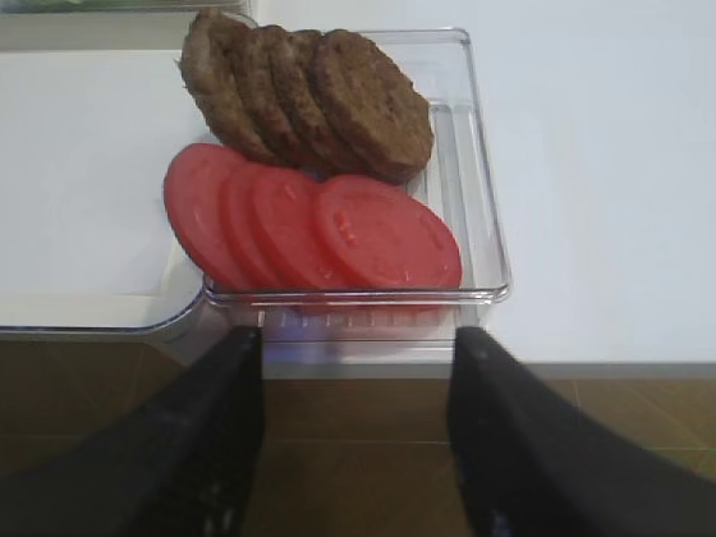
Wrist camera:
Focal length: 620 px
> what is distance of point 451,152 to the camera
approx. 375 millimetres
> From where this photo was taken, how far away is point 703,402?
approx. 1105 millimetres
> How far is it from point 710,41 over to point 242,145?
approx. 345 millimetres
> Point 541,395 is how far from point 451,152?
approx. 298 millimetres
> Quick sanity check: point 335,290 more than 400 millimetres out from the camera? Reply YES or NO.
NO
